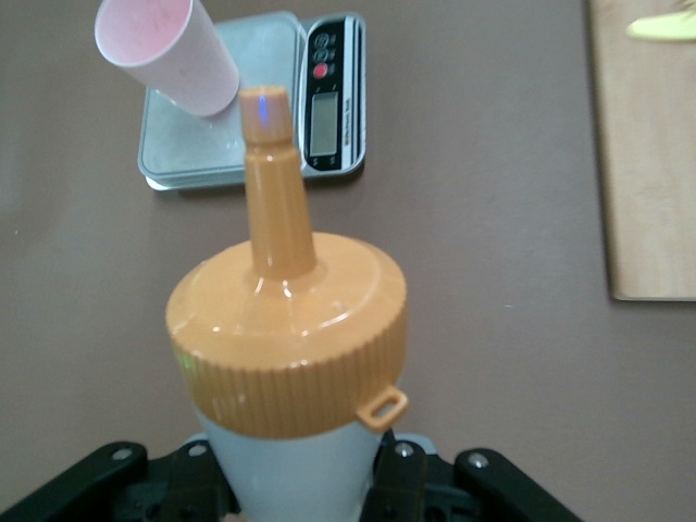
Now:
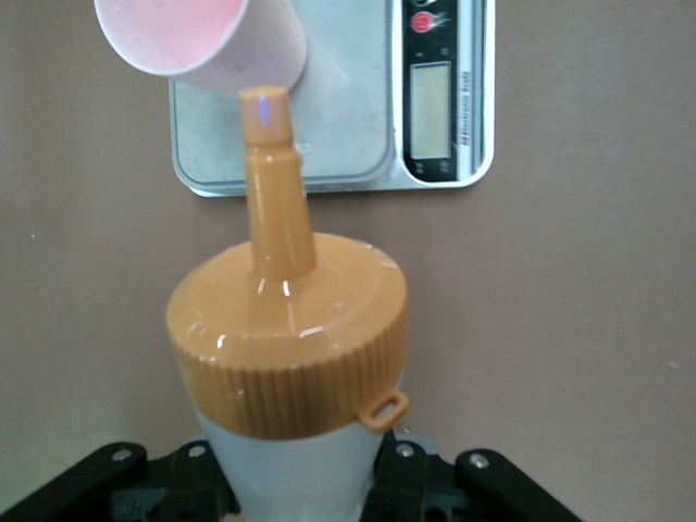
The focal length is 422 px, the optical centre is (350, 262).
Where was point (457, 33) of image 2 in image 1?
[342, 75]
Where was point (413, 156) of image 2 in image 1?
[311, 153]
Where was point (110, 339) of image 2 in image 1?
[62, 317]
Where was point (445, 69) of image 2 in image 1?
[334, 96]
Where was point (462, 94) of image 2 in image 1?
[345, 112]
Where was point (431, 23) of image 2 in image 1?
[326, 71]
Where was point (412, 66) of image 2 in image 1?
[312, 95]
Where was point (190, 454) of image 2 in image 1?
on the gripper
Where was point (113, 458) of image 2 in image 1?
on the gripper
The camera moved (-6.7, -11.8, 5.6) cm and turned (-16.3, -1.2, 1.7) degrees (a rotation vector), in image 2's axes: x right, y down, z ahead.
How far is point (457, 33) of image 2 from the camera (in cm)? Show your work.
In image 1: (342, 75)
Lens distortion: small
With the camera's turn undone = (342, 75) rotated by (16.3, 1.2, -1.7) degrees = (342, -94)
Parallax in y = -94 − 33 = -127 px
Pixels from centre = -94 − 262 = -356 px
Depth = (focal length × move down − pixels from centre × move ahead) / parallax = (422 × (-11.8) − (-356) × 5.6) / (-127) = (-4979.6 − (-1993.6)) / (-127) = -2986 / (-127) = 23.5 cm
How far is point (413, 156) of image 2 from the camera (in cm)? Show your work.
In image 1: (311, 153)
Lens distortion: small
With the camera's turn undone = (311, 153) rotated by (16.3, 1.2, -1.7) degrees = (310, 12)
Parallax in y = 12 − 156 = -144 px
Pixels from centre = 12 − 262 = -250 px
Depth = (focal length × move down − pixels from centre × move ahead) / parallax = (422 × (-11.8) − (-250) × 5.6) / (-144) = (-4979.6 − (-1400)) / (-144) = -3579.6 / (-144) = 24.9 cm
